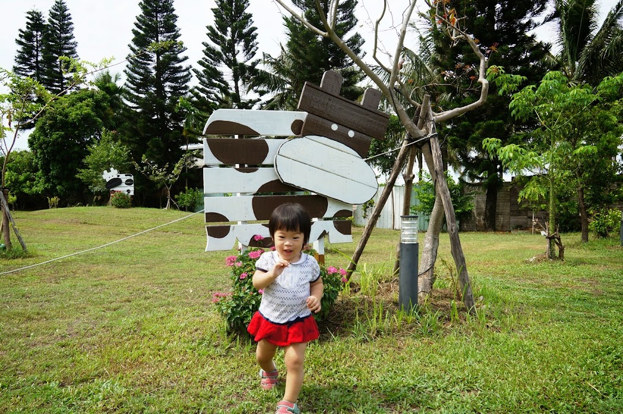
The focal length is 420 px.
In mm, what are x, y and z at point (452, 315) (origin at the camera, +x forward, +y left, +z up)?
(3072, -1027, -786)

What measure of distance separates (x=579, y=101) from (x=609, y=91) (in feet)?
1.16

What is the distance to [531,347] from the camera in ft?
8.78

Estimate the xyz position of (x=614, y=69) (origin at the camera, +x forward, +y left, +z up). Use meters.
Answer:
(14.26, -10.22, 4.65)

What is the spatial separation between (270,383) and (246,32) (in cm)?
1836

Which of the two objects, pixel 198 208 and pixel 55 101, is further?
pixel 198 208

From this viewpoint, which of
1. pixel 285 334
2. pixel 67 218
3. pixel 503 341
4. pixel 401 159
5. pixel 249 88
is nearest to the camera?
pixel 285 334

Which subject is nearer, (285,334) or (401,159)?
(285,334)

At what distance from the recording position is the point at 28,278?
4.85 meters

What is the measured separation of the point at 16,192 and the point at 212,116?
21166 mm

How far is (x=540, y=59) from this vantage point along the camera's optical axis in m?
13.3

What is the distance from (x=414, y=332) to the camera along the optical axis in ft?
9.64

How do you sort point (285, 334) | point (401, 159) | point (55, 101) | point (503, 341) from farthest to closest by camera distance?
point (55, 101), point (401, 159), point (503, 341), point (285, 334)

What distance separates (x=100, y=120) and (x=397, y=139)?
13.5 m

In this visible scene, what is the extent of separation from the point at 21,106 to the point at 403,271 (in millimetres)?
6387

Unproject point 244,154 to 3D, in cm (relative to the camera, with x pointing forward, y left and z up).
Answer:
(341, 54, 42)

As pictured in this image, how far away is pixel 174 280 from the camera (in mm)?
5094

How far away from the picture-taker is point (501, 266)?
6125mm

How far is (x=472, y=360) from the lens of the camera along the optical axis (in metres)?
2.51

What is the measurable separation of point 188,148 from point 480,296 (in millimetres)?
19765

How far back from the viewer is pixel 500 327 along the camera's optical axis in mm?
3078

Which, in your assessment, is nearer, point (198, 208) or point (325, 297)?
point (325, 297)

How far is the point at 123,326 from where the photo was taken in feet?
10.6
